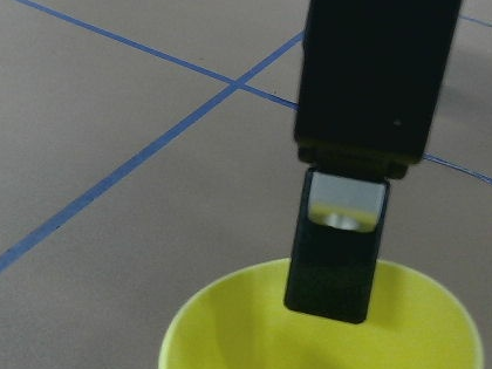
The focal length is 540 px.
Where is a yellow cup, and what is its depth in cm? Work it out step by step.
Pixel: (238, 353)
Edges: (165, 335), (478, 335)
Size in pixels = 478 − 165 = 313 px
Actual size ≈ 8.0 cm
Depth = focal length × actual size ÷ size in pixels = 540 × 8.0 ÷ 313 = 13.8 cm
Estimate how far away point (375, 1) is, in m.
0.12
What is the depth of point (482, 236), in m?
0.41
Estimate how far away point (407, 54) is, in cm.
12.6
